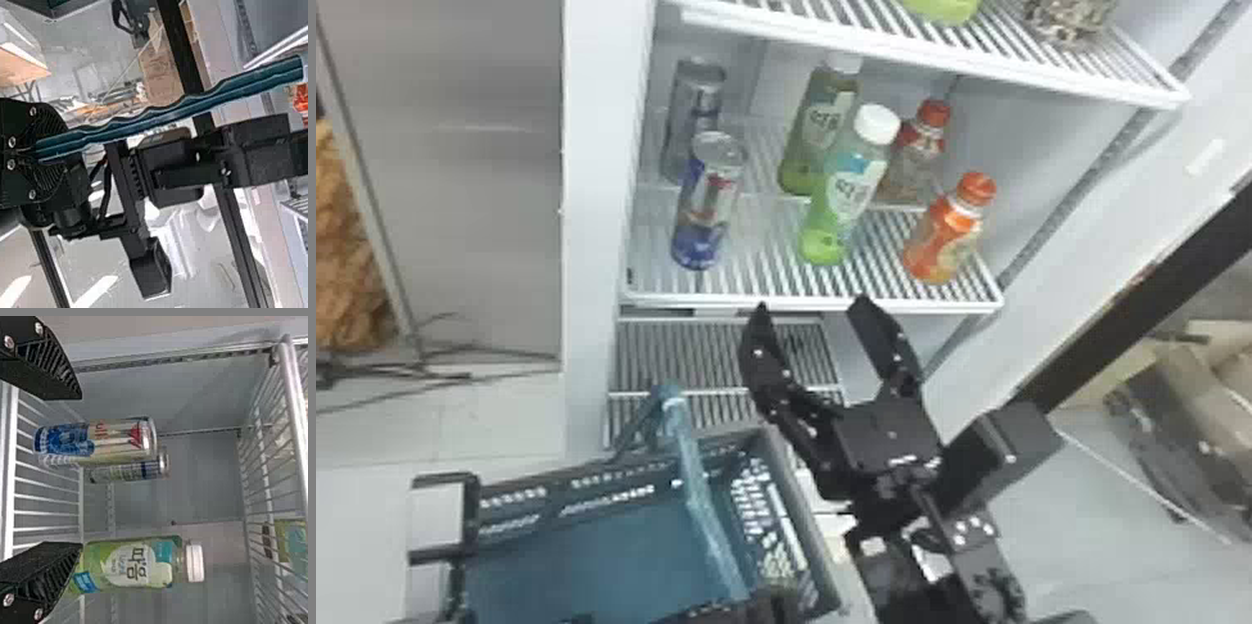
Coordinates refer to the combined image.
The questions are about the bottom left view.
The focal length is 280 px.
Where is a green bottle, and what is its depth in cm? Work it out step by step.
Position in the image: (98, 551)
Edge pixels: (133, 539), (136, 587)
Apparent span = √((136 − 133)² + (587 − 539)²) = 48 px
Real span ≈ 5.1 cm
Depth = focal length × real span ÷ apparent span = 280 × 5.1 ÷ 48 = 29.8 cm
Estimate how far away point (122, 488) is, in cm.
60.4
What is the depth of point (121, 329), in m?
0.27
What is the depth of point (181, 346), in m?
0.30
